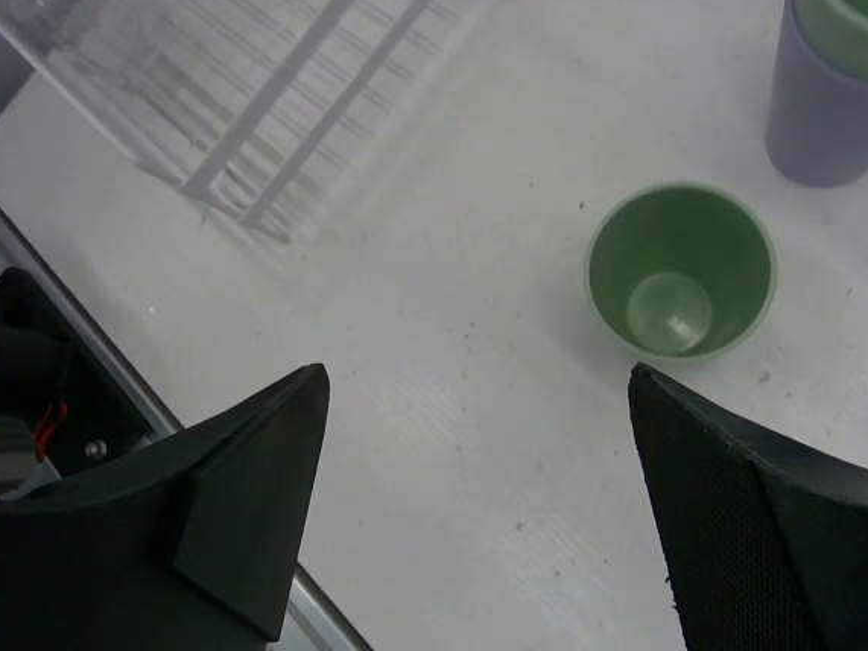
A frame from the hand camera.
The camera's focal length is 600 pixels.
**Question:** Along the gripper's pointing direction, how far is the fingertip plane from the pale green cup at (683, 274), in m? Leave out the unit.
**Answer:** 0.146

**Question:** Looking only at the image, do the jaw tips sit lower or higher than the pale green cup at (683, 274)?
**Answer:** lower

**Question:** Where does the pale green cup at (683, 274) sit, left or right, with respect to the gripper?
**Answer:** right

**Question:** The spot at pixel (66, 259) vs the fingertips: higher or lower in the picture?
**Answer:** higher

